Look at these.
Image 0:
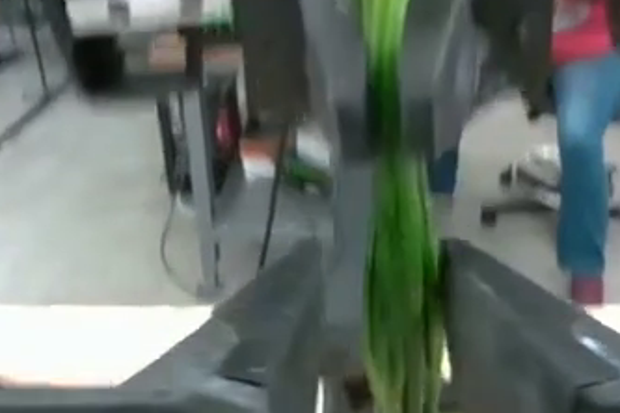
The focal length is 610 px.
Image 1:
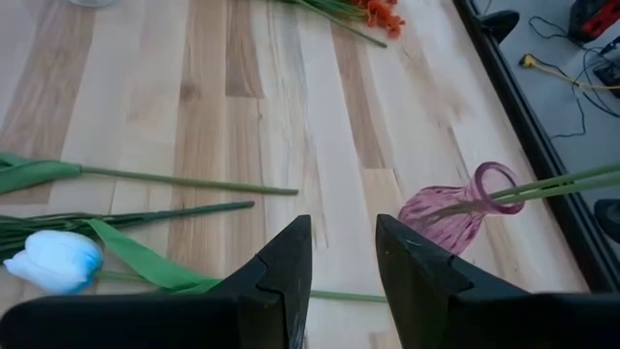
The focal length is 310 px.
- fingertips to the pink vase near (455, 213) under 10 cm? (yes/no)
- no
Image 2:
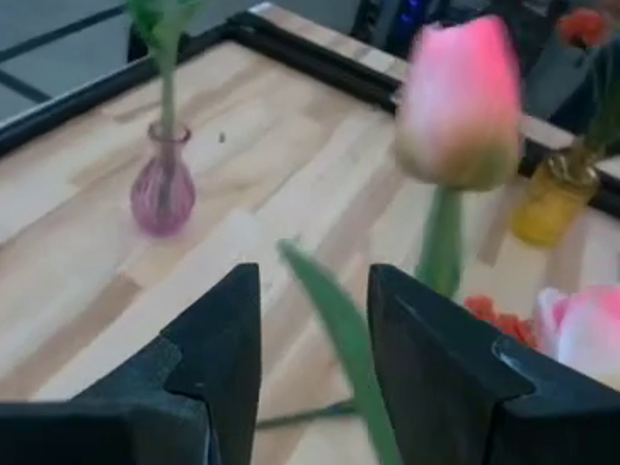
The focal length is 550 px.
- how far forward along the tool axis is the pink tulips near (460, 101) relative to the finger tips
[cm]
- approximately 4.8 cm
